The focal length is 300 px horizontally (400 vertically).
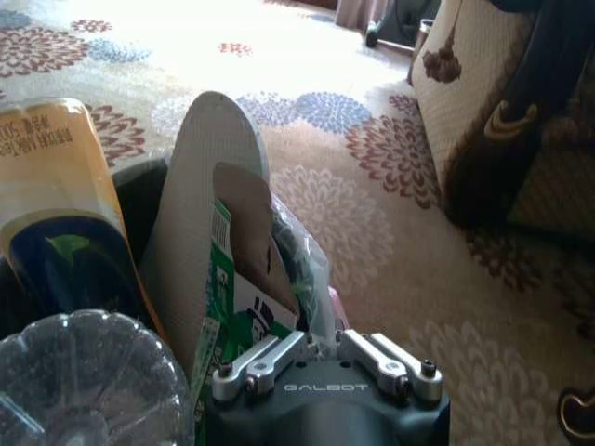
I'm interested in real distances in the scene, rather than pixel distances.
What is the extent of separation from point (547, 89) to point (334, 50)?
1.490 metres

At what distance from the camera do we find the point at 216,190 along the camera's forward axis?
194 millimetres

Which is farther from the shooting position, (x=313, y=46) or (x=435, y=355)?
(x=313, y=46)

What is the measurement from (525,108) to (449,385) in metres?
0.567

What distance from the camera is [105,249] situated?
19.8 centimetres

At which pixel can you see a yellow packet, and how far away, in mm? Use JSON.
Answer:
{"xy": [55, 201], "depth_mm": 181}

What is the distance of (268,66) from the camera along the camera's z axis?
1.659 m

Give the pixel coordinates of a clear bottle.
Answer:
[88, 380]

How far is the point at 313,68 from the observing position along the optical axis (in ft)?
5.727

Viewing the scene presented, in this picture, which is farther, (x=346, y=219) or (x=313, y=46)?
(x=313, y=46)

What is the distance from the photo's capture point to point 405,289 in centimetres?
75.8

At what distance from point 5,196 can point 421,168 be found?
1.190 meters

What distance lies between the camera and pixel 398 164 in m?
1.155

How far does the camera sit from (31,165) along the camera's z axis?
0.174 metres

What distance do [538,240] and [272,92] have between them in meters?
1.139

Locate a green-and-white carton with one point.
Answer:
(237, 296)

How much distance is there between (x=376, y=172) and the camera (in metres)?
1.099

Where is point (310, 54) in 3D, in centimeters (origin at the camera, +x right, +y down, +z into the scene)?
(6.2, -83.3, 191.7)

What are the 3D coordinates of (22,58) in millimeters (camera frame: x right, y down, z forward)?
(-1212, -558, 1309)

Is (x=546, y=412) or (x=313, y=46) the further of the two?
(x=313, y=46)
